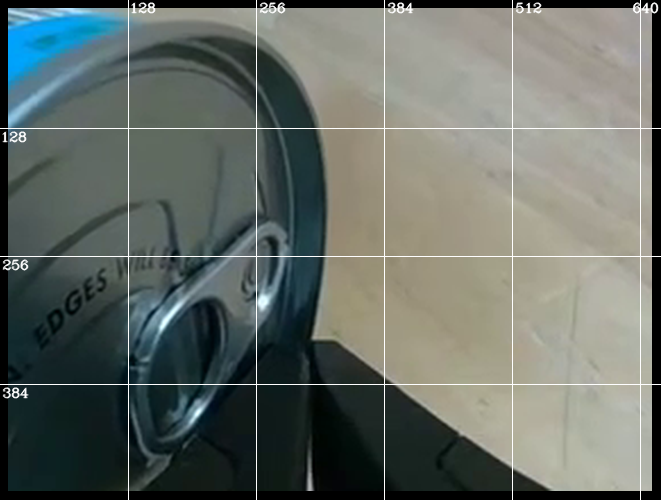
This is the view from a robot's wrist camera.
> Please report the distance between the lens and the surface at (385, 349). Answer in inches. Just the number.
4.9
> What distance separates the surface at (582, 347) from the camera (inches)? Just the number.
5.2
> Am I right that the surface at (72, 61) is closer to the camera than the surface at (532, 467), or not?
yes
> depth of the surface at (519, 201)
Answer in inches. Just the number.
4.9
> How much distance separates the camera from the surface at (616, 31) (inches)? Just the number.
4.8
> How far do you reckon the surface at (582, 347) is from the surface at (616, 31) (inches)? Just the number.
2.1
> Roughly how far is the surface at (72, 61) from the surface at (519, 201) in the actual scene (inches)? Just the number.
3.2
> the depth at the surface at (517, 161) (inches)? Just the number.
4.9
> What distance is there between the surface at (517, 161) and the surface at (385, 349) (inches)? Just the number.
1.5
